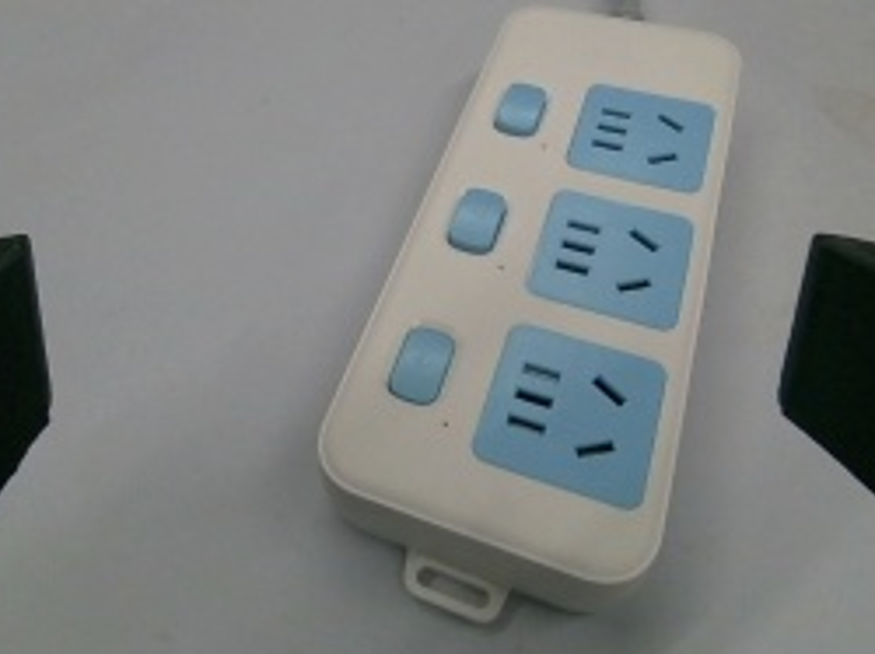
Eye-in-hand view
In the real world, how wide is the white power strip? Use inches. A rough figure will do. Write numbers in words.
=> three inches
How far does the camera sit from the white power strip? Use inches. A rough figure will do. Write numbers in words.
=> six inches
